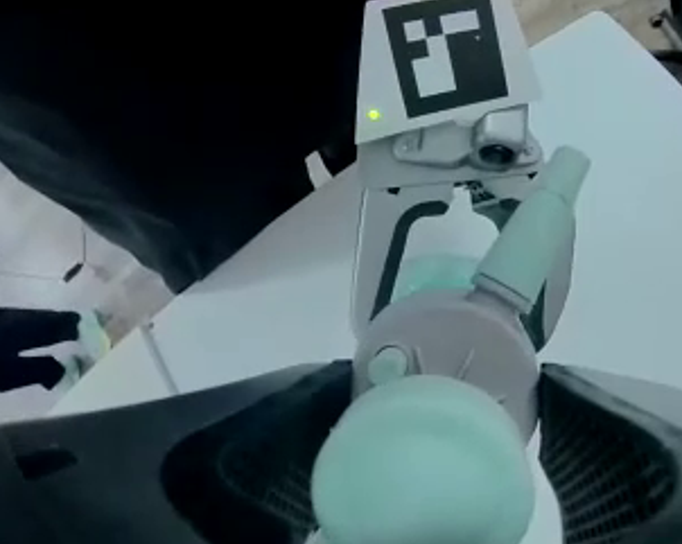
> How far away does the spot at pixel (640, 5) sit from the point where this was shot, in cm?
Approx. 87.7 centimetres
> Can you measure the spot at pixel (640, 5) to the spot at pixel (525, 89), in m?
Approx. 1.878 metres
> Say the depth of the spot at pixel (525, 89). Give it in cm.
Approx. 12.6 centimetres
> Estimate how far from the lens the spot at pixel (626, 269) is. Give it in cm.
Approx. 29.9 centimetres
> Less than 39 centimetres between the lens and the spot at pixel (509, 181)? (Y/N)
Y
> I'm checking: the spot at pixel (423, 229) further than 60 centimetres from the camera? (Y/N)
N
